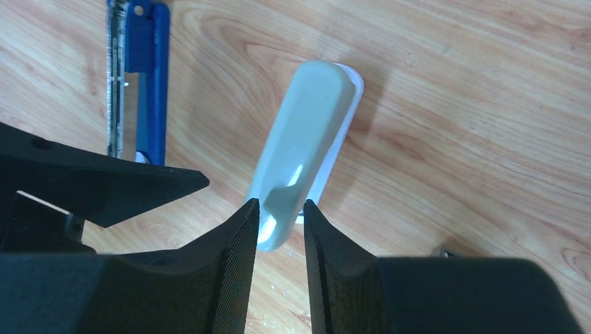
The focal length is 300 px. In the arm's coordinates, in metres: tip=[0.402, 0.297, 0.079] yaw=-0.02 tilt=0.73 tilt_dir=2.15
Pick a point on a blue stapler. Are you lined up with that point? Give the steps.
Blue stapler: pixel (138, 17)
Spot straight below the gripper: (284, 202)
Error right in the picture ≈ -0.123 m
Error up in the picture ≈ 0.099 m
Picture right, in the arm's axes = (cos(yaw), sin(yaw)) = (cos(-0.02), sin(-0.02)) = (1.000, -0.020)
Picture up, in the arm's axes = (-sin(yaw), cos(yaw)) = (0.020, 1.000)
Move = error right × picture right + error up × picture up = -0.123 × (1.000, -0.020) + 0.099 × (0.020, 1.000) = (-0.121, 0.101) m
Goal = tip + move = (0.402, 0.297) + (-0.121, 0.101) = (0.281, 0.398) m
Length of the move = √((-0.121)² + 0.101²) = 0.158 m
Lined up (within 0.02 m)? 0.158 ≥ 0.02, so no
